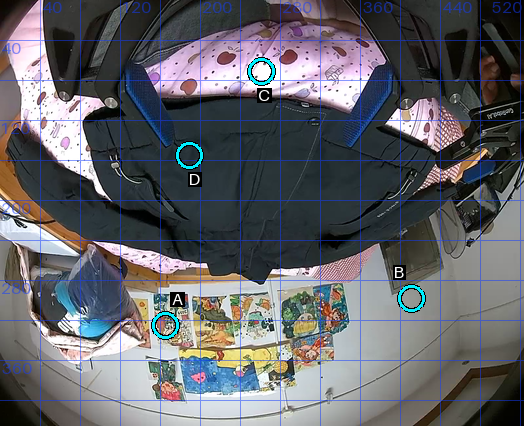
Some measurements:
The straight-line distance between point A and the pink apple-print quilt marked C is 143 centimetres.
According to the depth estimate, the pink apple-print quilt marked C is 18 centimetres from the camera.
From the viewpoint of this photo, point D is 23 centimetres away.
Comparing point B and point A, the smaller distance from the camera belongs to point A.
